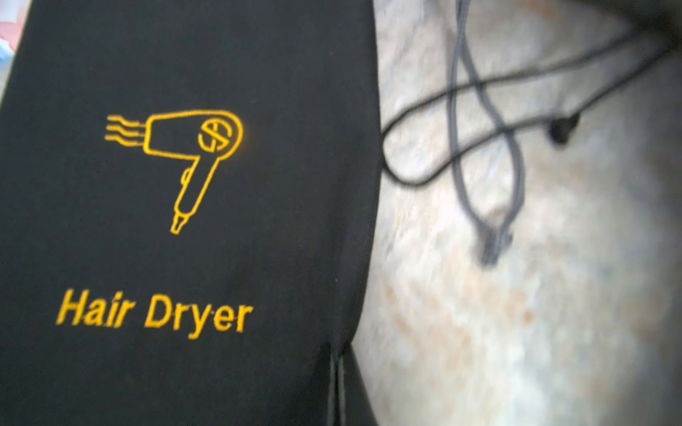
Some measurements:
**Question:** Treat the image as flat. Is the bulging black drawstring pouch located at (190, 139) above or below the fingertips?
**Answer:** above

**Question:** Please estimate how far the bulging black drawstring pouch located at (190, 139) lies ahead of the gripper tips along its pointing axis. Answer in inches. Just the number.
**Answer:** 2.3

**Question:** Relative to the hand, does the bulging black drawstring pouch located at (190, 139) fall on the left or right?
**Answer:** left

